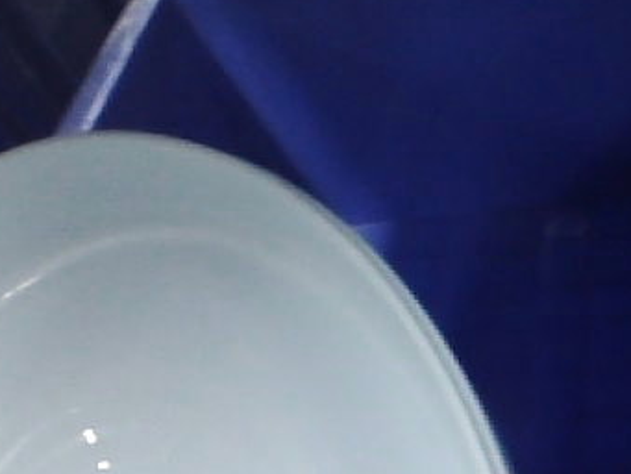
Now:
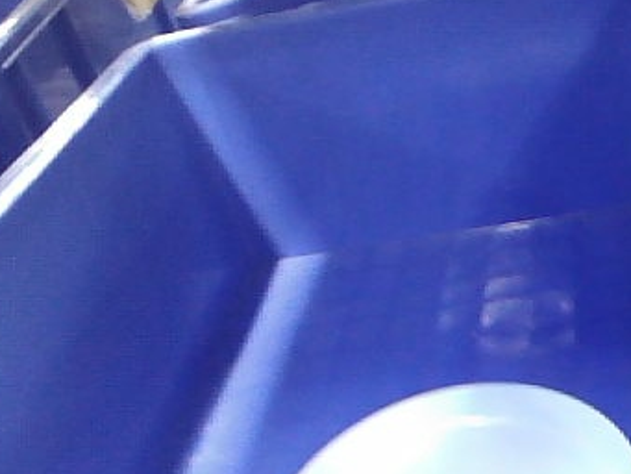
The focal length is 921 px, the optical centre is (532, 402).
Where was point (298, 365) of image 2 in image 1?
hidden
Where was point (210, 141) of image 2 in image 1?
[243, 98]
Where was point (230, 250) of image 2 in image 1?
hidden
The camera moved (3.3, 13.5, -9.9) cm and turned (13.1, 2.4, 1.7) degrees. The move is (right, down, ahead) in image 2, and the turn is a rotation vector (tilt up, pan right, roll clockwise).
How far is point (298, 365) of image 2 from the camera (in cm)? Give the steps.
Match in image 1: hidden, so can't triangulate
Depth ≈ 59.3 cm
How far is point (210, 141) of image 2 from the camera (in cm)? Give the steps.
Match in image 1: (243, 98)
Lens distortion: small
With the camera's turn undone = (243, 98) rotated by (-13.1, -2.4, -1.7) degrees = (209, 325)
Parallax in y = 325 - 141 = 184 px
Pixels from centre = 325 - 402 = -77 px
Depth = (focal length · move down - pixels from centre · move ahead) / parallax = (921 · 13.5 - (-77) · (-9.9)) / 184 = (12433.5 - 762.3) / 184 = 11671.2 / 184 = 63.4 cm
